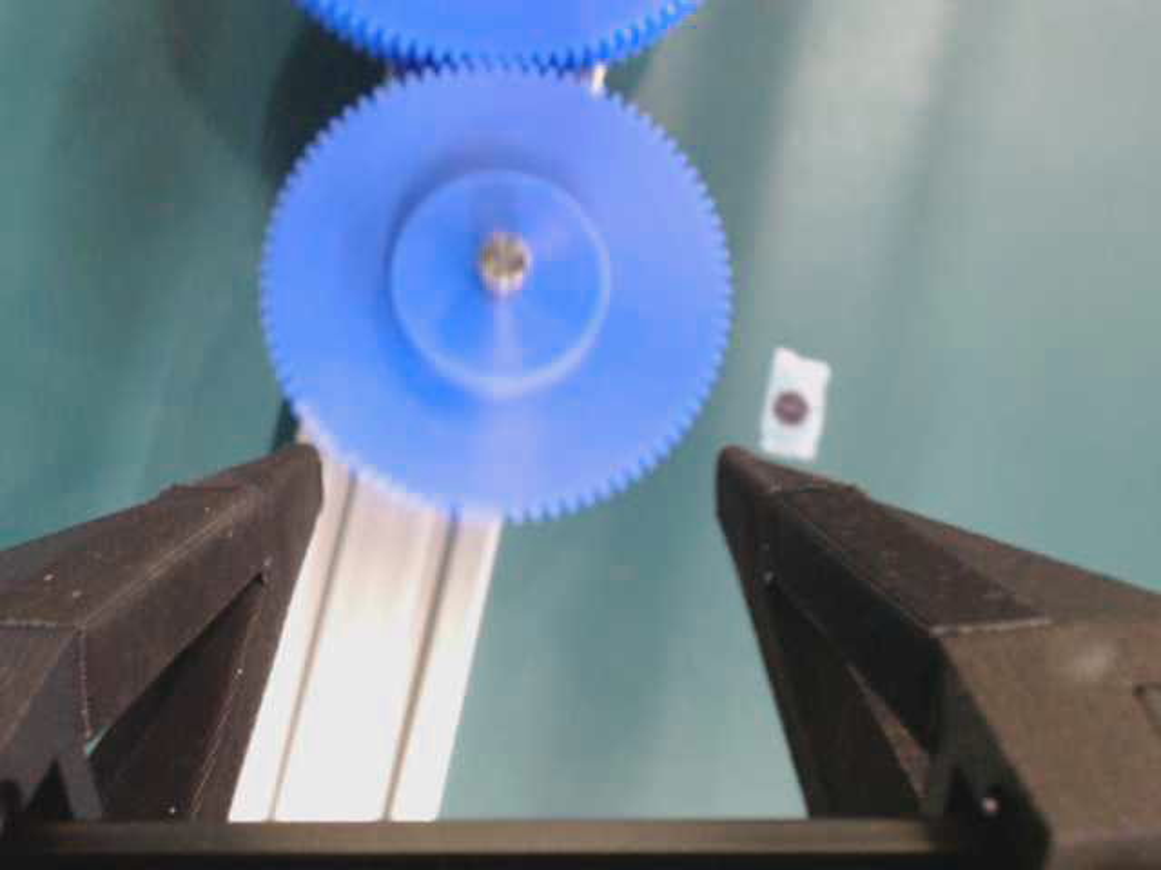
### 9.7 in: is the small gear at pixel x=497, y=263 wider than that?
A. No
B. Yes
A.

